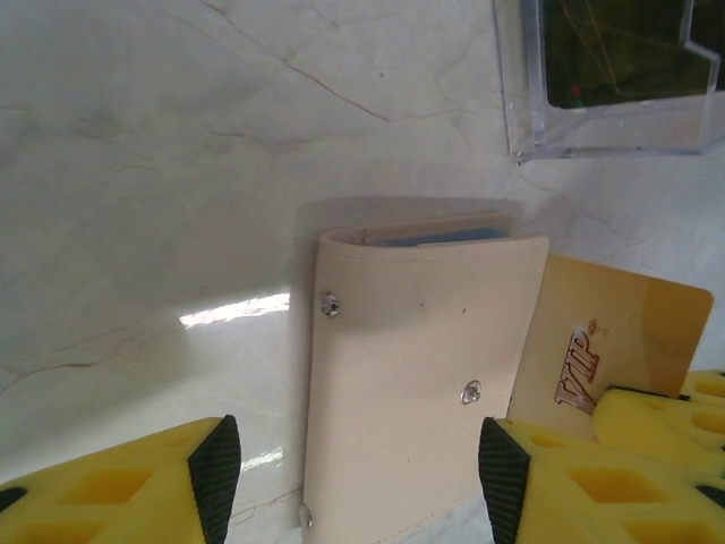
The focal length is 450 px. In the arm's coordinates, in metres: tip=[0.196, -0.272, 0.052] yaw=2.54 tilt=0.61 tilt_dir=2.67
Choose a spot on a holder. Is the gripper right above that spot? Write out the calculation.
Holder: at (515, 102)
Where the gripper would land: (283, 364)
Offset right in the picture ≈ 0.079 m
Offset up in the picture ≈ 0.065 m
Picture right, in the arm's axes = (cos(yaw), sin(yaw)) = (cos(2.54), sin(2.54)) = (-0.824, 0.566)
Picture up, in the arm's axes = (-sin(yaw), cos(yaw)) = (-0.566, -0.824)
Move = offset right * picture right + offset up * picture up = 0.079 * (-0.824, 0.566) + 0.065 * (-0.566, -0.824) = (-0.102, -0.009) m
New position = tip + move = (0.196, -0.272) + (-0.102, -0.009) = (0.094, -0.281) m
Distance to move = sqrt((-0.102)^2 + (-0.009)^2) = 0.102 m
Lined up (within 0.02 m)? 0.102 >= 0.02, so no
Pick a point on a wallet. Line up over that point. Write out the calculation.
Wallet: at (414, 374)
Where the gripper would land: (283, 364)
Offset right in the picture ≈ 0.031 m
Offset up in the picture ≈ -0.007 m
Picture right, in the arm's axes = (cos(yaw), sin(yaw)) = (cos(2.54), sin(2.54)) = (-0.824, 0.566)
Picture up, in the arm's axes = (-sin(yaw), cos(yaw)) = (-0.566, -0.824)
Move = offset right * picture right + offset up * picture up = 0.031 * (-0.824, 0.566) + (-0.007) * (-0.566, -0.824) = (-0.022, 0.023) m
New position = tip + move = (0.196, -0.272) + (-0.022, 0.023) = (0.174, -0.249) m
Distance to move = sqrt((-0.022)^2 + 0.023^2) = 0.032 m
Lined up before moving (within 0.02 m)? 0.032 >= 0.02, so no
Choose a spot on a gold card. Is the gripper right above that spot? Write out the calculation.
Gold card: at (595, 340)
Where the gripper would land: (283, 364)
Offset right in the picture ≈ 0.092 m
Offset up in the picture ≈ -0.007 m, after correcting for the viewing angle (in raw pixels, the point is above the landing spot)
Picture right, in the arm's axes = (cos(yaw), sin(yaw)) = (cos(2.54), sin(2.54)) = (-0.824, 0.566)
Picture up, in the arm's axes = (-sin(yaw), cos(yaw)) = (-0.566, -0.824)
Move = offset right * picture right + offset up * picture up = 0.092 * (-0.824, 0.566) + (-0.007) * (-0.566, -0.824) = (-0.072, 0.058) m
New position = tip + move = (0.196, -0.272) + (-0.072, 0.058) = (0.124, -0.214) m
Distance to move = sqrt((-0.072)^2 + 0.058^2) = 0.092 m
Lined up (within 0.02 m)? 0.092 >= 0.02, so no
